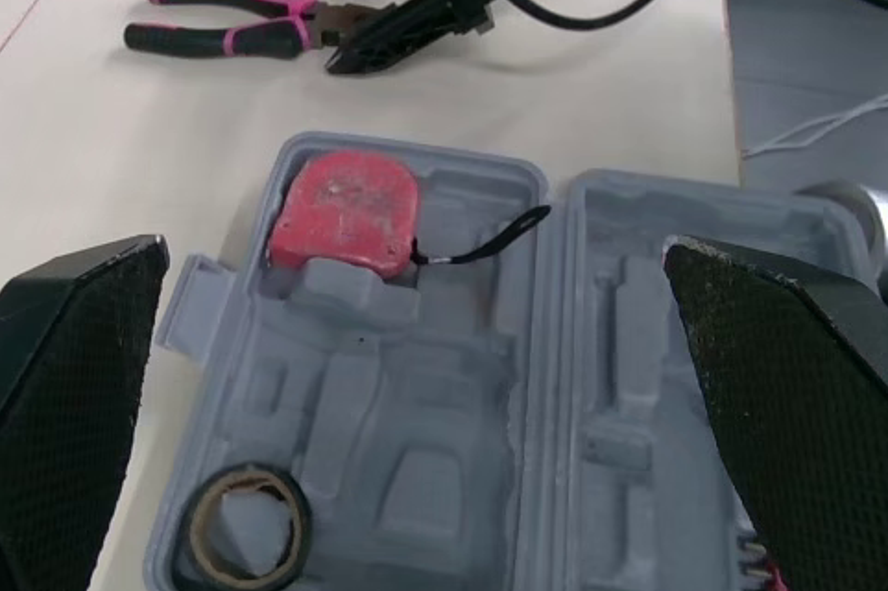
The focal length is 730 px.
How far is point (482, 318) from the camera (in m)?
0.289
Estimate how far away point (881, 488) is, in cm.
6.1
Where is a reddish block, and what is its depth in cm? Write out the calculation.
Pixel: (348, 213)
Edge pixels: (285, 204), (417, 219)
Size in pixels = sqrt((417 - 285)^2 + (219 - 204)^2) = 133 px
Physical size: about 5.6 cm
Depth = focal length * physical size / size in pixels = 730 * 5.6 / 133 = 30.7 cm
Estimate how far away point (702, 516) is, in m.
0.242
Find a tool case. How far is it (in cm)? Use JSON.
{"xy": [488, 427], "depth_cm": 26.5}
